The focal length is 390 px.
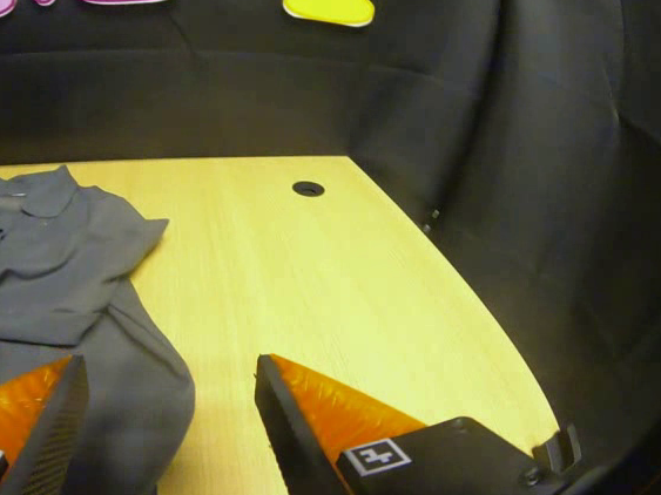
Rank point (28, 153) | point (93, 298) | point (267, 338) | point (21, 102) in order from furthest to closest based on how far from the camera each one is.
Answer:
1. point (28, 153)
2. point (21, 102)
3. point (267, 338)
4. point (93, 298)

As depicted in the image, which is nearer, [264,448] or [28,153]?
[264,448]

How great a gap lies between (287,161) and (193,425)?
0.545m

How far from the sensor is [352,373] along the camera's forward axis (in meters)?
0.336

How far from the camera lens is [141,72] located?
1.488 ft

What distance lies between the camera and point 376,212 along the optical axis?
0.586m

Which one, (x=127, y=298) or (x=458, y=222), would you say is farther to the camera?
(x=458, y=222)

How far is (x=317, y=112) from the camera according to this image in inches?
25.08

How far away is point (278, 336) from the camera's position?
35.3cm

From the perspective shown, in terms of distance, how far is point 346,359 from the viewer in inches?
13.71

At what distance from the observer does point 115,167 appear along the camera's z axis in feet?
1.788

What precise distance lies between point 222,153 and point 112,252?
359 mm

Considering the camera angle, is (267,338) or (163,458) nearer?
(163,458)

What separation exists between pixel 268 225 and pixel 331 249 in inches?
3.70

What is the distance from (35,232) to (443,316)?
0.531 m

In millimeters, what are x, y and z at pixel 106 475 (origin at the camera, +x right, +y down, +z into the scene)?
(-130, 196, 190)

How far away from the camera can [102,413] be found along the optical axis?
23.1 centimetres

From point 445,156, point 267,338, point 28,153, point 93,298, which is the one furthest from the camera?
point 445,156

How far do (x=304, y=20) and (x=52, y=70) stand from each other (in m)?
0.406

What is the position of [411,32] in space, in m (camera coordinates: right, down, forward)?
(0.190, -0.407, 0.569)

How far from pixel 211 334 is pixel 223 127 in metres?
0.425

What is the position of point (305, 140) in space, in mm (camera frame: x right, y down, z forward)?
(-38, -223, 679)

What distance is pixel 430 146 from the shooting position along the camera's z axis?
747mm
